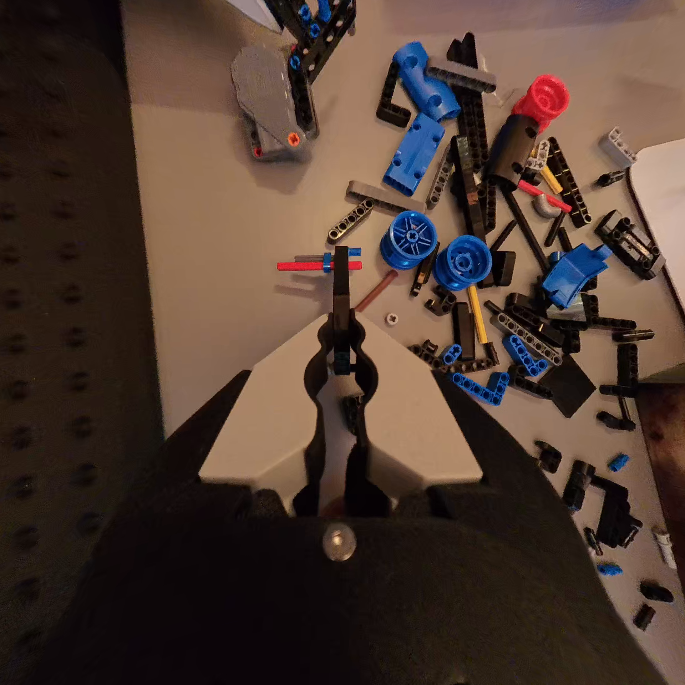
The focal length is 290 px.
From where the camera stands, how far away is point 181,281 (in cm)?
16.7

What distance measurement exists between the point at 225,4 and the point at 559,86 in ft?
0.783

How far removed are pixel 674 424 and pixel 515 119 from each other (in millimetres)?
236

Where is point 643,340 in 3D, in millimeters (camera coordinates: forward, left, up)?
(219, -229, 1)

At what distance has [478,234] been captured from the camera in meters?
0.192

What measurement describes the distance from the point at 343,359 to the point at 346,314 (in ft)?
0.072

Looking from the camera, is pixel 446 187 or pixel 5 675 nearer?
pixel 5 675

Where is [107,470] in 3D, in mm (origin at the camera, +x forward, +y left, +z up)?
(134, 110, -60)

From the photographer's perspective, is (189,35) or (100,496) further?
(189,35)

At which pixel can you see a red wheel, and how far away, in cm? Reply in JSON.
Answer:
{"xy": [544, 98], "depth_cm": 21.1}

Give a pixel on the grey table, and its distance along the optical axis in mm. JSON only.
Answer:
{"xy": [222, 222], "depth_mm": 176}

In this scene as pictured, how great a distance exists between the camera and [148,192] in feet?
0.556

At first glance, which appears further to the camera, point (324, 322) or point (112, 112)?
point (112, 112)

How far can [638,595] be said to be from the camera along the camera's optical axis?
0.192m

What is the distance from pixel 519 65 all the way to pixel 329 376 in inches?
11.36

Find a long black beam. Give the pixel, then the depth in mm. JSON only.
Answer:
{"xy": [341, 282], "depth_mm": 146}

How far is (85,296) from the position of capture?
5.55 inches

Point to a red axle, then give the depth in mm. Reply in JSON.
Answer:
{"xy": [300, 265], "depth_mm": 162}

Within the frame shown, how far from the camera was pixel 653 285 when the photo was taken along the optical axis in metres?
0.226

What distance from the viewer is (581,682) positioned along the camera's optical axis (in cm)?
3.6

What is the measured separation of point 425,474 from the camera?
0.210ft
